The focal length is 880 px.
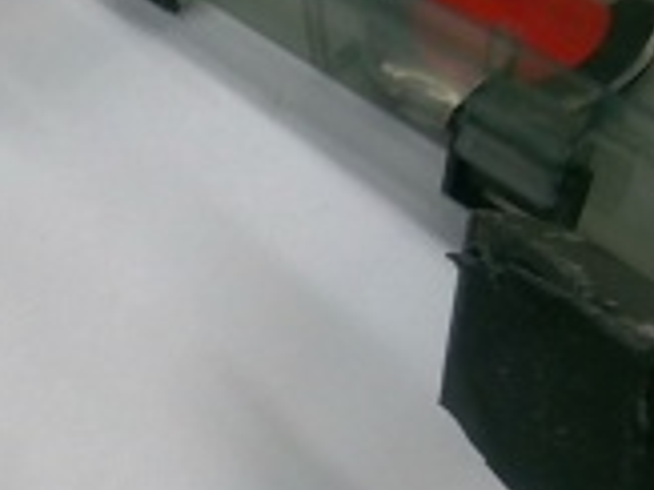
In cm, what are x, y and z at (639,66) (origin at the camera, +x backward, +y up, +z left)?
(-19.9, 3.6, -6.1)

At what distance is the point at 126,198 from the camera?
0.202 meters

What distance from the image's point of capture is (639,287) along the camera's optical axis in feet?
0.291

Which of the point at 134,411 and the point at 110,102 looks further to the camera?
the point at 110,102

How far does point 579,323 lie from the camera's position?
0.282ft

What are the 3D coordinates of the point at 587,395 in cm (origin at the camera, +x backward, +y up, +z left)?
(-8.5, -1.4, -2.3)

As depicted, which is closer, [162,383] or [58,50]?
[162,383]

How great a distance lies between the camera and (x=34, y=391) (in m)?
0.175

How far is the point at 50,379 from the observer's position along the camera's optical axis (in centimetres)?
17.6

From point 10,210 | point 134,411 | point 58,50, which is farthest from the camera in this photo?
point 58,50

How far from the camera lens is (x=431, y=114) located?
0.626ft

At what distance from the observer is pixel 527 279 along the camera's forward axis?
0.092m

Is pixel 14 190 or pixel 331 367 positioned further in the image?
pixel 14 190

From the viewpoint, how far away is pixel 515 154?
162mm

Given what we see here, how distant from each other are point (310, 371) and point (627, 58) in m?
0.093

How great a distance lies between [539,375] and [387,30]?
0.334 feet

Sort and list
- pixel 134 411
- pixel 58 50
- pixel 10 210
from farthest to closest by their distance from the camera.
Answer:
pixel 58 50
pixel 10 210
pixel 134 411

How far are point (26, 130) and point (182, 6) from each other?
2.16 inches

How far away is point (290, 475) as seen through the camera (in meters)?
0.161

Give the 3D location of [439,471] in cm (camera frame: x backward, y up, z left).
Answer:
(-16.0, -4.0, -1.9)

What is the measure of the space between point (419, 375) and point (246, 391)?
0.107ft

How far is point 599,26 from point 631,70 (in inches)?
0.52
